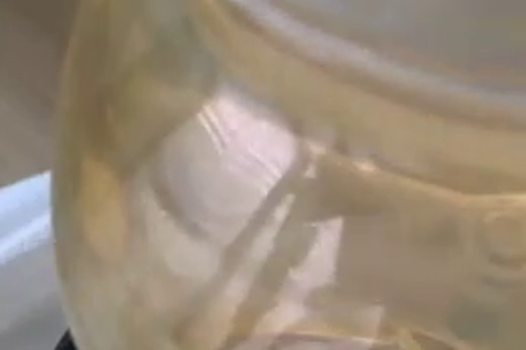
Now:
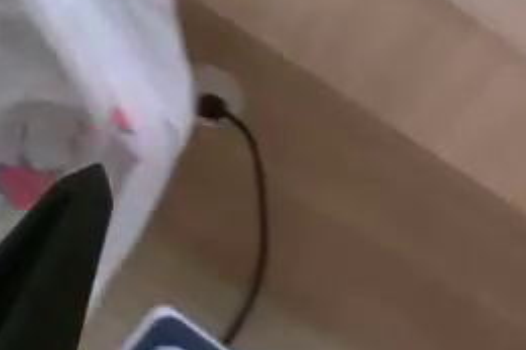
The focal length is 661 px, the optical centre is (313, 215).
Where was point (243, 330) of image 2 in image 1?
out of view
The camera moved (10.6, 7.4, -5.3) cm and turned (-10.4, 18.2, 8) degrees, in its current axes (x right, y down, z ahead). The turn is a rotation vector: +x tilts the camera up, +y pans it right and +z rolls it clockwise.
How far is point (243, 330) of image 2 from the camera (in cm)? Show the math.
Match in image 1: out of view, so can't triangulate
Depth by eye: about 45.5 cm
